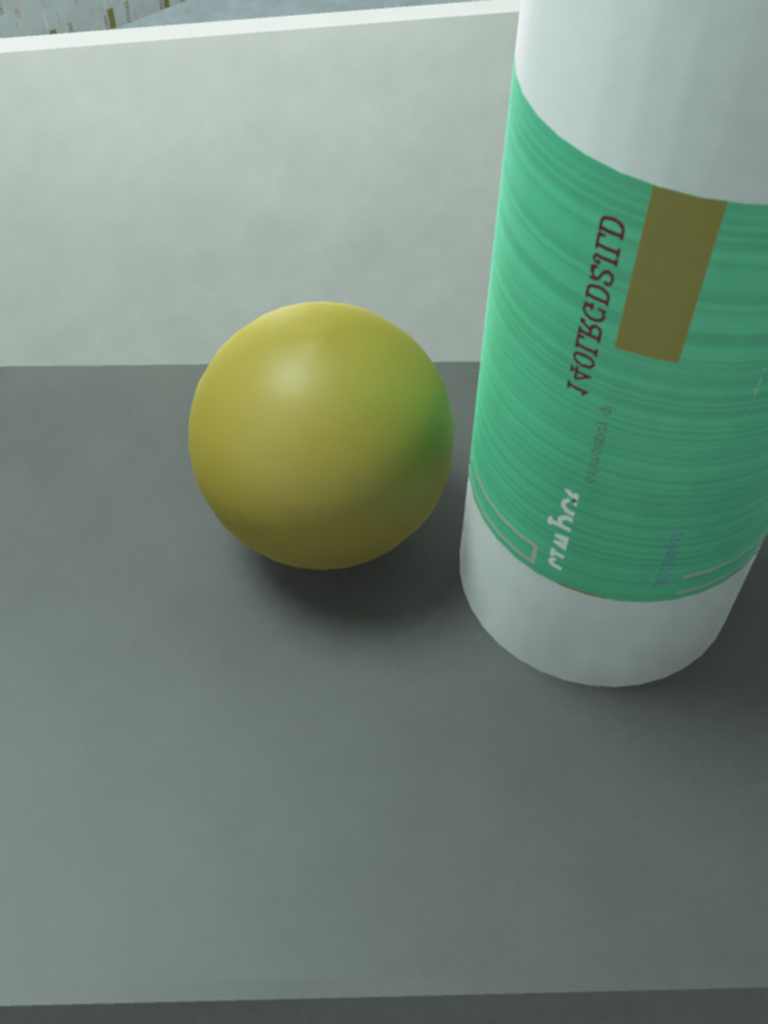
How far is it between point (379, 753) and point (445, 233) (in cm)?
80.5

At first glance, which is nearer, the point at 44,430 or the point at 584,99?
the point at 584,99

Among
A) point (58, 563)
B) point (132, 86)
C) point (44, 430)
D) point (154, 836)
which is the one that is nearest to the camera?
point (154, 836)

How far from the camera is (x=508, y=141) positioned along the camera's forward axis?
0.200 meters

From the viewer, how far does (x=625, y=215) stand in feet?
0.581

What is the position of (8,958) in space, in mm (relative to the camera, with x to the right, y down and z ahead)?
(-83, 99, 242)

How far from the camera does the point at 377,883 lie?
25.3cm

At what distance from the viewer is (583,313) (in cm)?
19.7

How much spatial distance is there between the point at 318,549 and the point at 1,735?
0.093 m

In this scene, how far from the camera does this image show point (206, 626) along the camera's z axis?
29.6 cm

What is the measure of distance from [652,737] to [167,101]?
0.737m

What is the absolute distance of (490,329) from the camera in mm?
232

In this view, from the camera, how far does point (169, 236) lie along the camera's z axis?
3.152 ft

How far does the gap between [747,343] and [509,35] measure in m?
0.764

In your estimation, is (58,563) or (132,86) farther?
(132,86)

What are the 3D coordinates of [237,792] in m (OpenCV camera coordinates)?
(-0.036, 0.068, 0.266)

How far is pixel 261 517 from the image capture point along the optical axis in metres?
0.267

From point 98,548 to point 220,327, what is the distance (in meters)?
0.768

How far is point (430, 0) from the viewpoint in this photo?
3197 millimetres

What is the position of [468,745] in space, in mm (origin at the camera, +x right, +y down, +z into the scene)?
(21, 59, 275)

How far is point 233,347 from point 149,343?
2.662 ft

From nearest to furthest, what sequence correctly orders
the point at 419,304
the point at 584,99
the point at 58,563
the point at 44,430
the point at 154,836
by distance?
the point at 584,99, the point at 154,836, the point at 58,563, the point at 44,430, the point at 419,304
